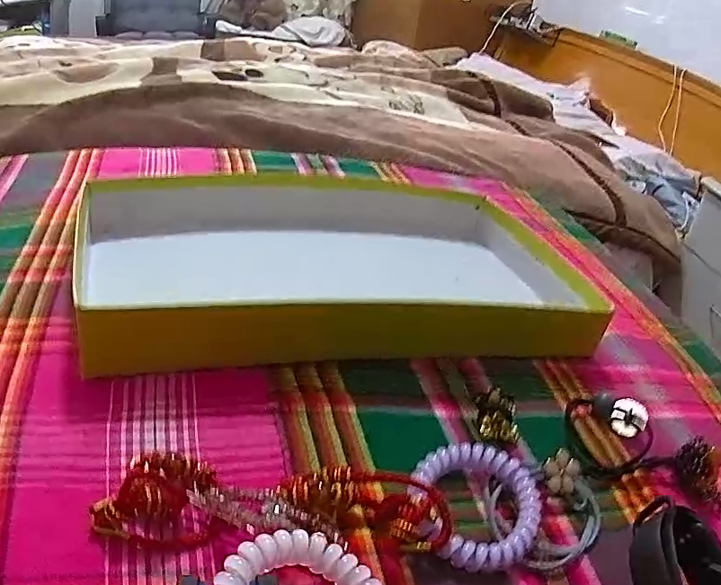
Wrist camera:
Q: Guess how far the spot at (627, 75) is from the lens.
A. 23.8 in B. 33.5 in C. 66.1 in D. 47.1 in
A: C. 66.1 in
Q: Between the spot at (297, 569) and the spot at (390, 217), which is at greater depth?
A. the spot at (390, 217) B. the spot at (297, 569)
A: A. the spot at (390, 217)
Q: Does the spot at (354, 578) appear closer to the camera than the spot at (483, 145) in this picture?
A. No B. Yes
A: B. Yes
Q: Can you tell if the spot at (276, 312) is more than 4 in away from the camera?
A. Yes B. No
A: A. Yes
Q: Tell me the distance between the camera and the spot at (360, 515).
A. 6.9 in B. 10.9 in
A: A. 6.9 in
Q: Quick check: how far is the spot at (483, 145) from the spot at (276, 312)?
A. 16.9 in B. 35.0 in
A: B. 35.0 in
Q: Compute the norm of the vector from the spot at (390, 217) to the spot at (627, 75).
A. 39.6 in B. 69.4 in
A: B. 69.4 in
